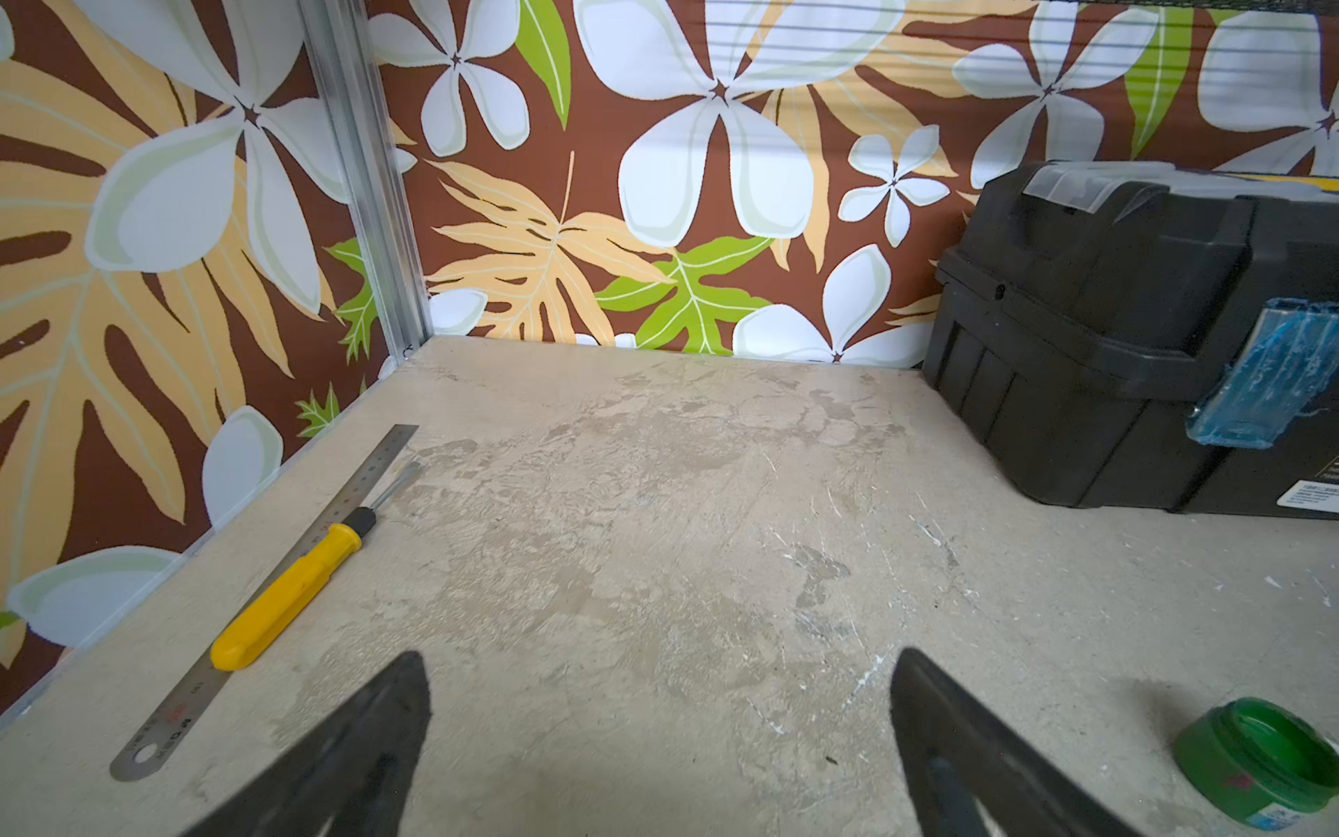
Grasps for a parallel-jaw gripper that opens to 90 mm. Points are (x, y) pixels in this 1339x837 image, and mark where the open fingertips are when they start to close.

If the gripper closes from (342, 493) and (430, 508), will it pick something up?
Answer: No

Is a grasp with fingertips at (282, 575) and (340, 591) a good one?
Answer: Yes

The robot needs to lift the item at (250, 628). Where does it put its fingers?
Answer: [[271, 564], [375, 582]]

